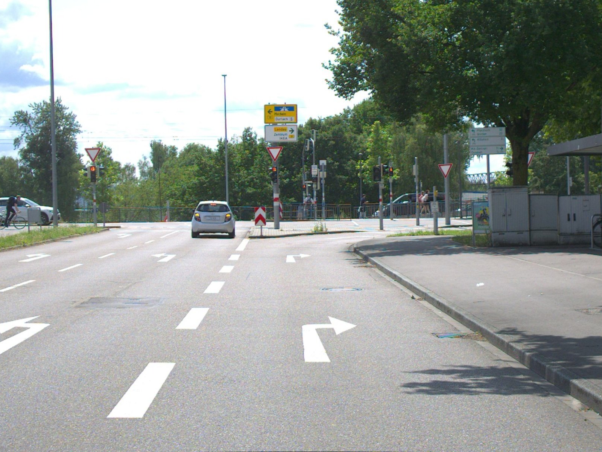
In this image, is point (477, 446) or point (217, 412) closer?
point (477, 446)

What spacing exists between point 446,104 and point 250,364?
28590 millimetres

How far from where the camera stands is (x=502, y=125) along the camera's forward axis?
44.7 meters

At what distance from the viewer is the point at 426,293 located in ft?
70.5

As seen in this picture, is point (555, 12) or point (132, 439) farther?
point (555, 12)

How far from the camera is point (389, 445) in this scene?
26.6ft

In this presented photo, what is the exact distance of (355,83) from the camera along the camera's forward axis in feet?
136

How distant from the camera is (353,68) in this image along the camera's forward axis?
4136 centimetres

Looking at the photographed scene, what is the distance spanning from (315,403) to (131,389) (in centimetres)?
164

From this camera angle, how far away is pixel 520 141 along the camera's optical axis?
39463mm

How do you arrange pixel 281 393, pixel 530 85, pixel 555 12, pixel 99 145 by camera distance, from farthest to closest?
pixel 99 145 → pixel 530 85 → pixel 555 12 → pixel 281 393

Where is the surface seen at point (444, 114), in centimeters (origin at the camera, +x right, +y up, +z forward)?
(496, 384, 4464)

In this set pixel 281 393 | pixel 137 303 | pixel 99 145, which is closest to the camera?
pixel 281 393

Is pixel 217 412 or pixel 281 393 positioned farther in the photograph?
pixel 281 393

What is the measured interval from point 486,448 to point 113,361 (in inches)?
197

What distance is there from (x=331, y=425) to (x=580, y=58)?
2634cm

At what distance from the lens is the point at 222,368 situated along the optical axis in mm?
11766

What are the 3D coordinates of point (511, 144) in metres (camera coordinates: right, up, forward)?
(5.87, 2.24, 35.86)

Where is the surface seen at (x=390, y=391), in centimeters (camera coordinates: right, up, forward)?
(73, -133, 1042)

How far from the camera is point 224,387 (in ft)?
35.0

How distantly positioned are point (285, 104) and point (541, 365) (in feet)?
175

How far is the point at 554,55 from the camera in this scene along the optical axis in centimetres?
3426

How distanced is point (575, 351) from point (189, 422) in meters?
4.74
